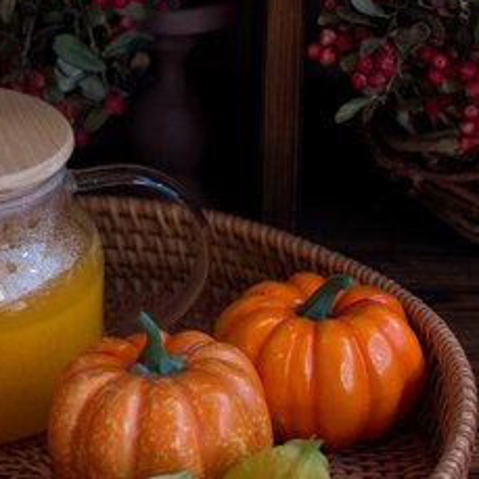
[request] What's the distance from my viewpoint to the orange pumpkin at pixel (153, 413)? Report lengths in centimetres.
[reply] 119.1 centimetres
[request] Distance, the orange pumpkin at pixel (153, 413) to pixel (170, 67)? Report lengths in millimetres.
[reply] 267 millimetres
